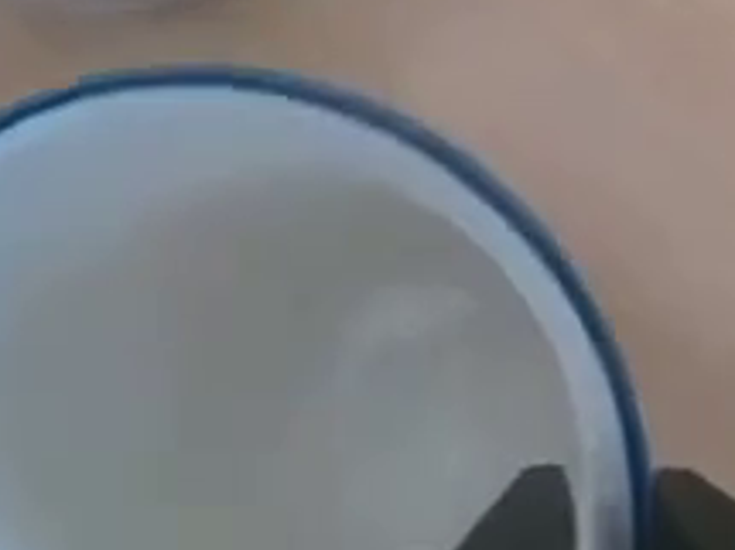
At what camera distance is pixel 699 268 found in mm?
198

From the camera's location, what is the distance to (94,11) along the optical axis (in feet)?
0.698

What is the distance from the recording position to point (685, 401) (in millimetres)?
198

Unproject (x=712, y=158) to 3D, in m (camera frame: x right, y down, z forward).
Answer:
(0.063, -0.021, 0.197)

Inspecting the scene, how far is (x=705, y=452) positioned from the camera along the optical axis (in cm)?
19.8

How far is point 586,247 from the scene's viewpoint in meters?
0.202

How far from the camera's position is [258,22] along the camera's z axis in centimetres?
21.2

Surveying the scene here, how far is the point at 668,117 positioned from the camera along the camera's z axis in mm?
198

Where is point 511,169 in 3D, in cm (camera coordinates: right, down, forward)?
(2.7, -1.9, 20.4)

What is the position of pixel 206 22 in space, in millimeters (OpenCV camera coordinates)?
(-29, -46, 214)

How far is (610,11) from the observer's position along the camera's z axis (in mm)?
200

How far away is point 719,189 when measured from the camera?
0.197 meters
